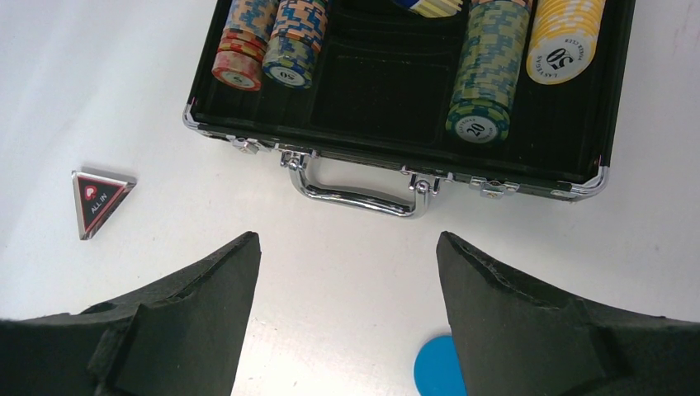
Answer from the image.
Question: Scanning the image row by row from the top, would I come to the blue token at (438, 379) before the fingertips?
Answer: No.

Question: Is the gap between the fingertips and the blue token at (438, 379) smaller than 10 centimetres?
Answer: No.

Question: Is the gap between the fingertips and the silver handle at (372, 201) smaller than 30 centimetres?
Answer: Yes.

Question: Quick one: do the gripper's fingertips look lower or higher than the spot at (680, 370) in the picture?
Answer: Higher.

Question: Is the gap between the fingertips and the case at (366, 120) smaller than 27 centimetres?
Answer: Yes.

